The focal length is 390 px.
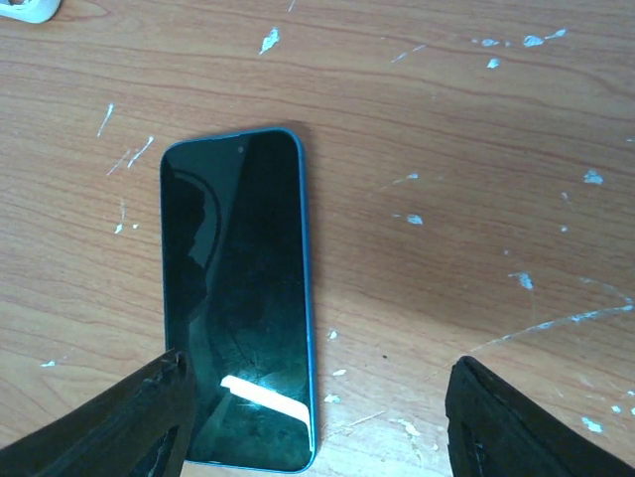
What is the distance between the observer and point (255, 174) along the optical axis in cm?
17.1

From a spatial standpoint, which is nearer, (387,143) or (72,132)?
(387,143)

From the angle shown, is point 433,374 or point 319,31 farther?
point 319,31

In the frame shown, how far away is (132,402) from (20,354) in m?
0.195

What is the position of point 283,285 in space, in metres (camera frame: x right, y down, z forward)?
(-0.014, 0.021, 0.165)

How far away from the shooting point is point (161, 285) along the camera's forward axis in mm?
190

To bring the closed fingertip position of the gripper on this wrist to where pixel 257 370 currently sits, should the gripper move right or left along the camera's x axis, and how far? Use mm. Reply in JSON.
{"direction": "left", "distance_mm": 27}

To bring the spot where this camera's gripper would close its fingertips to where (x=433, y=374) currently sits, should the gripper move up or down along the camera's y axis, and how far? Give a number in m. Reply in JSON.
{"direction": "down", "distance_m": 0.023}

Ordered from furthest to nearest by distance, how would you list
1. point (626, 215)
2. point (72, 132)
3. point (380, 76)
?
point (72, 132) > point (380, 76) > point (626, 215)

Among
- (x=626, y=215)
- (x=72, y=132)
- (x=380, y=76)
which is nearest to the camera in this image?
(x=626, y=215)

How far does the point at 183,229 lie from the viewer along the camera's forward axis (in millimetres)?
179

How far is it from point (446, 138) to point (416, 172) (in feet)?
0.061

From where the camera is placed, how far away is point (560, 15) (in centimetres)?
15.2

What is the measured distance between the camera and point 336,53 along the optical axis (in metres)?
0.175

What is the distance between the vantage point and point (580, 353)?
0.470 feet

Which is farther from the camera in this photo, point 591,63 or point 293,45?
point 293,45

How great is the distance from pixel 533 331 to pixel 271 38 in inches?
6.74

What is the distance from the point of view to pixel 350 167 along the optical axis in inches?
6.69

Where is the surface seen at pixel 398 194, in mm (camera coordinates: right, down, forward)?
(34, -18, 164)

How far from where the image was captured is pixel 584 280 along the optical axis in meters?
0.144

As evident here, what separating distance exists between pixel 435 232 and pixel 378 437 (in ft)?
0.289

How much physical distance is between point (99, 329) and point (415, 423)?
0.160 metres

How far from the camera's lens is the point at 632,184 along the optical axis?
0.142 meters

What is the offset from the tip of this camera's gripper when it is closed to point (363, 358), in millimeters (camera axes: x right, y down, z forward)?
(18, 19, 68)

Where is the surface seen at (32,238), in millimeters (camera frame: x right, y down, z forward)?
(-158, 1, 213)

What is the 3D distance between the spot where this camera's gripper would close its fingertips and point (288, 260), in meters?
0.074

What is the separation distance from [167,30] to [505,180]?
0.591 feet
